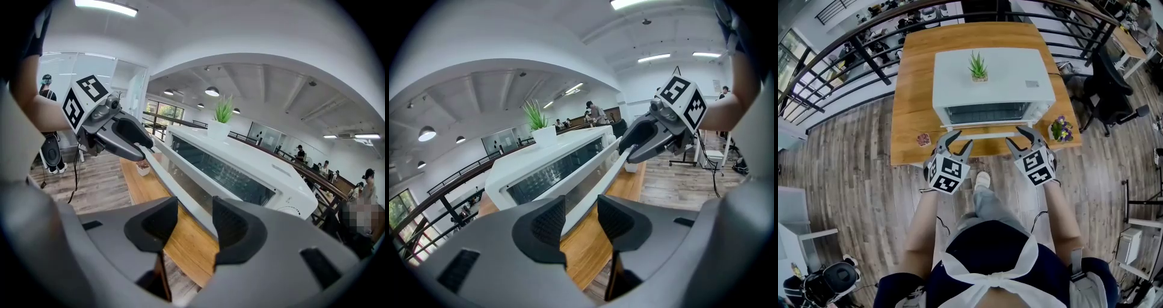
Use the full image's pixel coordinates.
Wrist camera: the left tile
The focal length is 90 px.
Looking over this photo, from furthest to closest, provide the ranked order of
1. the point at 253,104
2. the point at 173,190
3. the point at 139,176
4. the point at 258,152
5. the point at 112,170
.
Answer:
the point at 253,104 > the point at 112,170 > the point at 139,176 > the point at 258,152 > the point at 173,190

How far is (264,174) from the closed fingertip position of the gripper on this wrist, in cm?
12.6

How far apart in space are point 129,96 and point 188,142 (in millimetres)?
4119

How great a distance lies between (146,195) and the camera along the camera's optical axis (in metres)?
0.315

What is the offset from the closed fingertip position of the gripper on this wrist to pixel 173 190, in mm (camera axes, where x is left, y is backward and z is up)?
(22, -6, 3)

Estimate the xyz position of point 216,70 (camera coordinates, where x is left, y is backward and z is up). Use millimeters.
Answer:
(-781, -2658, 3111)

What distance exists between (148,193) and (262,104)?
608.5 centimetres

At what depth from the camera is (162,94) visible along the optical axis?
14.674 feet

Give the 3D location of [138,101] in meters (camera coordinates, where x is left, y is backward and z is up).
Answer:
(1.710, -2.262, 1.559)

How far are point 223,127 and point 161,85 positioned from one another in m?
5.712

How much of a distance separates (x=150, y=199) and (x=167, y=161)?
163mm

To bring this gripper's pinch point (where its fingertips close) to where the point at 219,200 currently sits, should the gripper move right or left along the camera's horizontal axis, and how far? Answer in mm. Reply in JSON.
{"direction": "right", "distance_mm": 31}

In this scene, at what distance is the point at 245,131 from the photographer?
517.3cm

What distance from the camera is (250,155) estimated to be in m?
0.198

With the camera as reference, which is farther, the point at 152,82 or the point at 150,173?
the point at 152,82

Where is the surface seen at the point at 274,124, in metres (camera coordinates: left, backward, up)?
(-4.320, -3.911, 1.539)

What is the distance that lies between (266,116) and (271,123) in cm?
47.9

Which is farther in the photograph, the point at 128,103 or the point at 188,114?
the point at 188,114

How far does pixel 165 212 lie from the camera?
7.0cm

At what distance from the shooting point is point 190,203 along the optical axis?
3.99 inches

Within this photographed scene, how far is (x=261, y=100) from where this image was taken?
151.93 inches

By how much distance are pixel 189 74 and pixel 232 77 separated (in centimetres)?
186.6

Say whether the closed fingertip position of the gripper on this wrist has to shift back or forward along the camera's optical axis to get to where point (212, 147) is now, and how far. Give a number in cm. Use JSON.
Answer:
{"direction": "forward", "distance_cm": 8.6}

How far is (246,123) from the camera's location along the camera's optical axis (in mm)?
5031

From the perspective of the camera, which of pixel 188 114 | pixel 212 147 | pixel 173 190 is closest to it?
pixel 173 190

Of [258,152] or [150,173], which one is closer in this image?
[258,152]

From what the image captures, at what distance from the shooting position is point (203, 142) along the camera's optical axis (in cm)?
20.8
